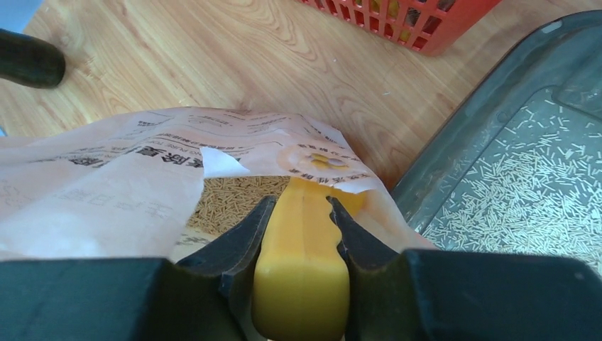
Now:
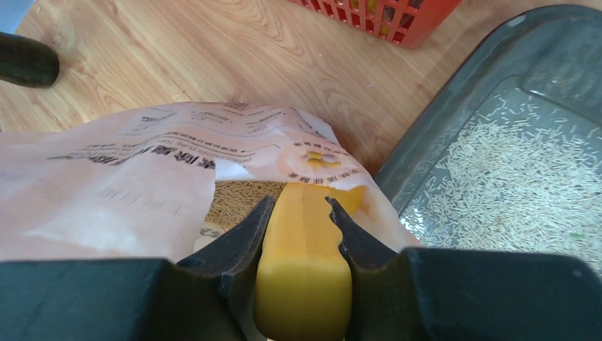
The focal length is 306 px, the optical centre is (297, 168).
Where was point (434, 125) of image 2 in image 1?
[459, 138]
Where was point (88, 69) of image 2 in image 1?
[94, 70]
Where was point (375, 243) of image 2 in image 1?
on the gripper
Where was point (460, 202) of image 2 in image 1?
[481, 220]
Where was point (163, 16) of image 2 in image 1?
[172, 18]
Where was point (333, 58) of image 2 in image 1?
[348, 64]
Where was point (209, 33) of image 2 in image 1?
[218, 36]
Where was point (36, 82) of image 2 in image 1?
[41, 83]
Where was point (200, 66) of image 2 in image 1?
[208, 69]
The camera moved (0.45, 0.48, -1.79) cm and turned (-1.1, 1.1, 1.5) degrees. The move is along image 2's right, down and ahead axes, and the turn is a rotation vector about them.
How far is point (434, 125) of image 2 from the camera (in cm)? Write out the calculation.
Match in image 1: (459, 138)
Lens distortion: small
Corrected for the turn = (459, 138) rotated by (1.1, -1.1, -1.5) degrees = (451, 128)
Parallax in x = 451 - 434 = 17 px
Pixels from centre = 451 - 297 = 154 px
Depth = (focal length · move right - pixels from centre · move ahead) / parallax = (306 · 0.45 - 154 · (-1.79)) / 17 = (137.7 - (-275.66)) / 17 = 413.36 / 17 = 24.3 cm
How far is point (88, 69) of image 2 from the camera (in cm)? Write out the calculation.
Match in image 1: (94, 70)
Lens distortion: small
Corrected for the turn = (94, 70) rotated by (1.1, -1.1, -1.5) degrees = (81, 68)
Parallax in x = 81 - 88 = -7 px, too small to triangulate
Depth ≈ 41.0 cm
